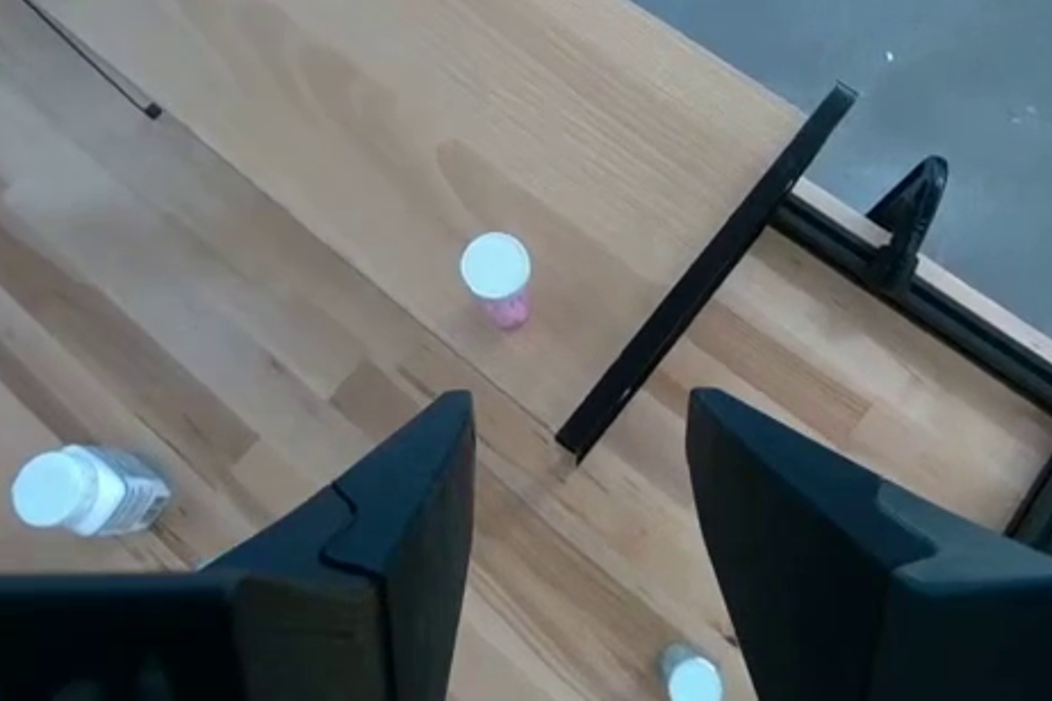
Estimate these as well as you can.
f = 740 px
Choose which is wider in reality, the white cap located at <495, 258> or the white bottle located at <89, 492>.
the white bottle
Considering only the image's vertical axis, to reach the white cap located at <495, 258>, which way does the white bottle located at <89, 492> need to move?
up
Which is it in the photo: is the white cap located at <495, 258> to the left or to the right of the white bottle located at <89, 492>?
right
